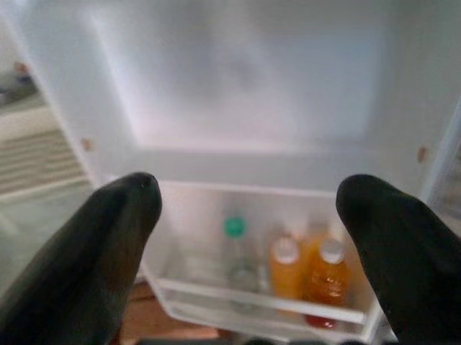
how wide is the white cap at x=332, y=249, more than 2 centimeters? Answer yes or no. yes
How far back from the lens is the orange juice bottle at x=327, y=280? around 41.9 centimeters
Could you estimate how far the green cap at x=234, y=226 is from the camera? around 44.7 centimeters
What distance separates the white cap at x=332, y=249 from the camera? around 41.8 centimeters
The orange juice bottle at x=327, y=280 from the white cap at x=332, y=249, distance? around 4.5 centimeters
